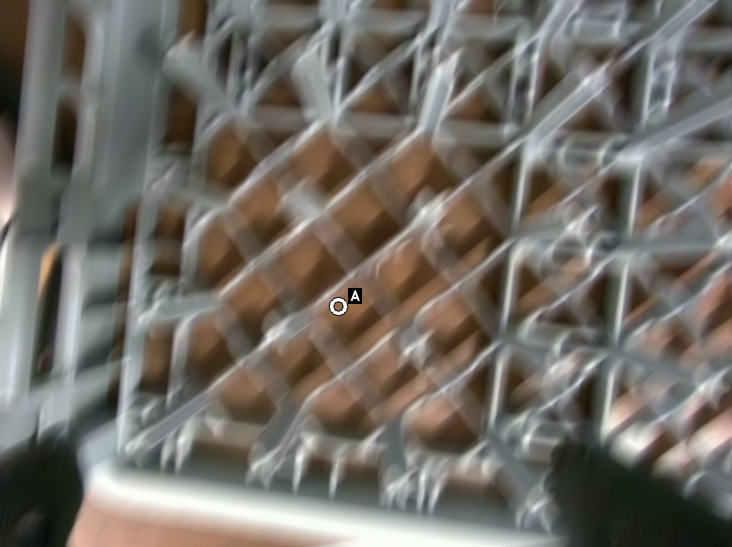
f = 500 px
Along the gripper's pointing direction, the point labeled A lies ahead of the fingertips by 17.9 cm.
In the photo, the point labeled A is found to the right of the gripper.
